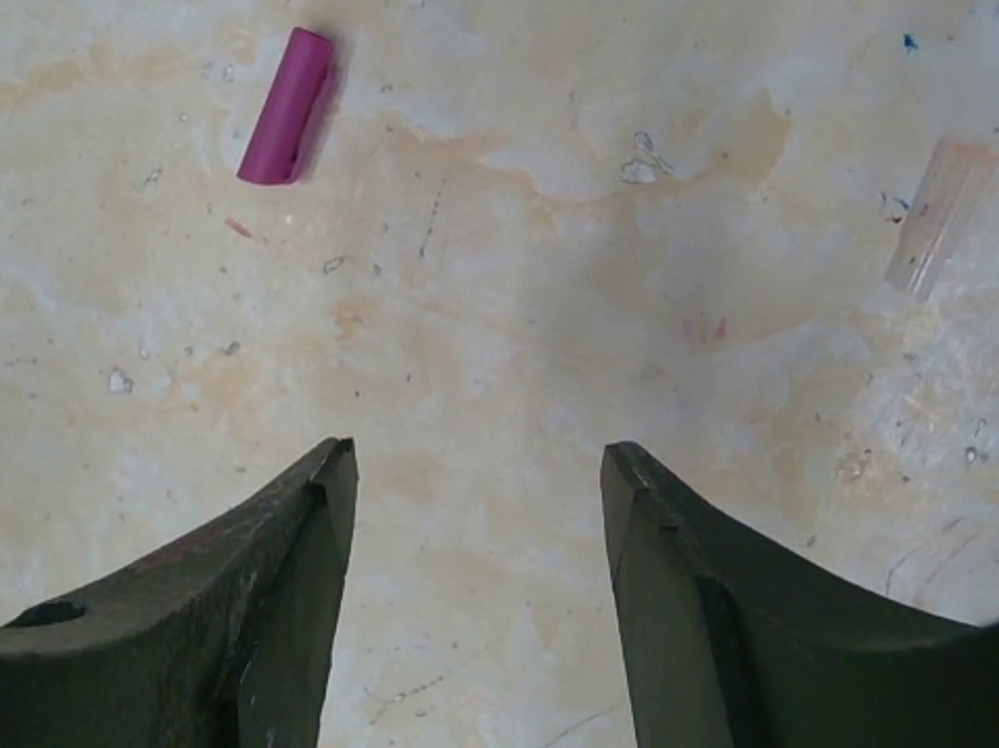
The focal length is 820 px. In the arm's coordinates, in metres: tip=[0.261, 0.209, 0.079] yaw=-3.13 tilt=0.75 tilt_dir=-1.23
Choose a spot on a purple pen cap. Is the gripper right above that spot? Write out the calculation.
Purple pen cap: pixel (285, 134)
Where the gripper would land: (559, 375)
Error right in the picture: about -0.070 m
Error up in the picture: about 0.061 m
Picture right, in the arm's axes = (cos(yaw), sin(yaw)) = (cos(-3.13), sin(-3.13)) = (-1.000, -0.012)
Picture up, in the arm's axes = (-sin(yaw), cos(yaw)) = (0.012, -1.000)
Move = error right * picture right + error up * picture up = -0.070 * (-1.000, -0.012) + 0.061 * (0.012, -1.000) = (0.071, -0.060) m
New position = tip + move = (0.261, 0.209) + (0.071, -0.060) = (0.332, 0.149) m
Distance to move = sqrt(0.071^2 + (-0.060)^2) = 0.093 m
Lined up (within 0.02 m)? 0.093 >= 0.02, so no
